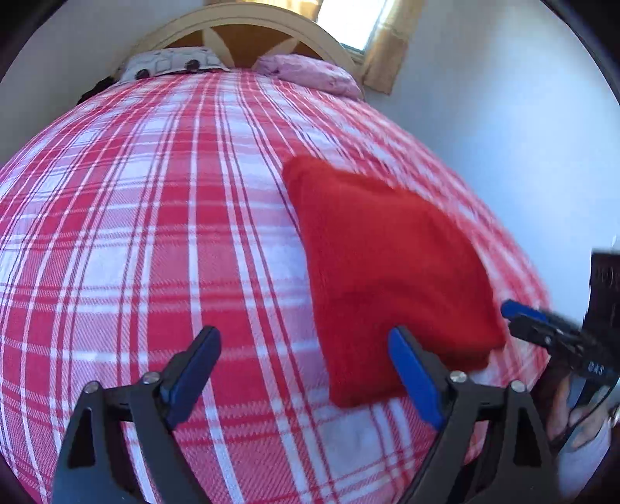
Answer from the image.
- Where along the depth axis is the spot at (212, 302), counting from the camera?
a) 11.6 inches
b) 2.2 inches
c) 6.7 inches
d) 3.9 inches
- c)
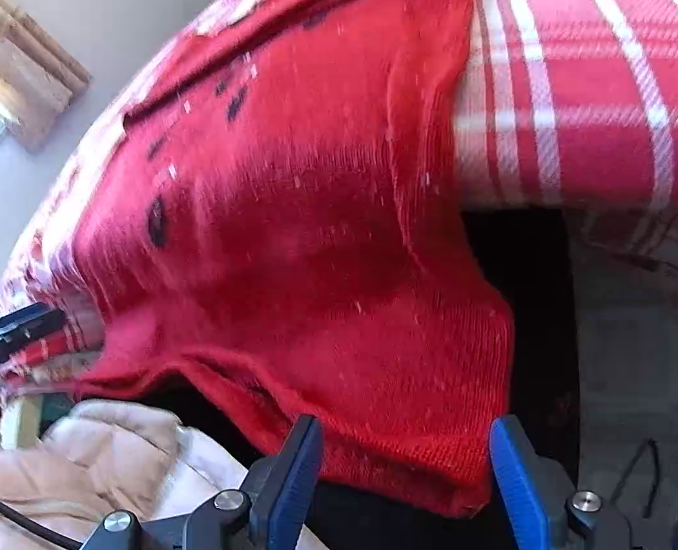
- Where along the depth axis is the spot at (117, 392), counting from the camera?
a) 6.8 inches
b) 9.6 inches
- b)
